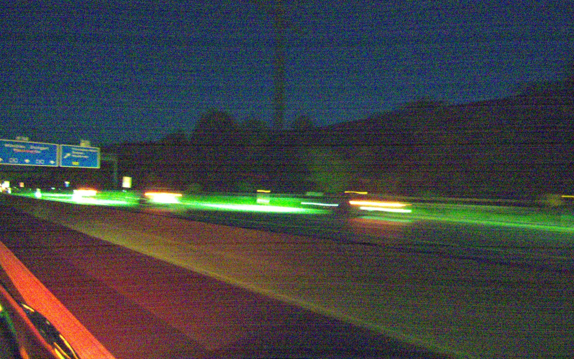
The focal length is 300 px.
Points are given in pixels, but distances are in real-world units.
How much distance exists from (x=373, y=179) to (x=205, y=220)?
18.0 m

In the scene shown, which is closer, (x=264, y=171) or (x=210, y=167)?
(x=264, y=171)

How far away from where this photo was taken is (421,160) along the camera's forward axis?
80.5 ft

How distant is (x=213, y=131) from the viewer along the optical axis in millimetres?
50879

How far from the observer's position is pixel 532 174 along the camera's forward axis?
2021cm

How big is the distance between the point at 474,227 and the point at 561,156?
45.4 ft

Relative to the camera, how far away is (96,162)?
63595 millimetres

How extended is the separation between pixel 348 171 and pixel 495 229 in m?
17.9

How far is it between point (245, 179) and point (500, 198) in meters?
27.4

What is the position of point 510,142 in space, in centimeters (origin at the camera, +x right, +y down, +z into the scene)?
(1661, -252, 2175)

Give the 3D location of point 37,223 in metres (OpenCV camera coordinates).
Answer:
(-9.47, 1.70, 11.54)

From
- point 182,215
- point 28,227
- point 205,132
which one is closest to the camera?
point 28,227

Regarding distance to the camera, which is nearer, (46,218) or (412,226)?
(412,226)

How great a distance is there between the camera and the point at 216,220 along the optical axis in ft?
43.6

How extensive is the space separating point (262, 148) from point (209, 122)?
50.4ft

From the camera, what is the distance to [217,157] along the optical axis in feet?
158

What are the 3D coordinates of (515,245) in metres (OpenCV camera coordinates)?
(5.93, 1.66, 7.59)

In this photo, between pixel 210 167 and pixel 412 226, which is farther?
pixel 210 167

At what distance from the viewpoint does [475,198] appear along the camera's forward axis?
18952 millimetres

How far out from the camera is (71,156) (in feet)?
198

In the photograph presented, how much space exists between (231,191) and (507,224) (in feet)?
101

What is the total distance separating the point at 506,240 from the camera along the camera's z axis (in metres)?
8.61

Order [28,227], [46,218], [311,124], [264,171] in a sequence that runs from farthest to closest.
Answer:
[311,124] → [264,171] → [46,218] → [28,227]
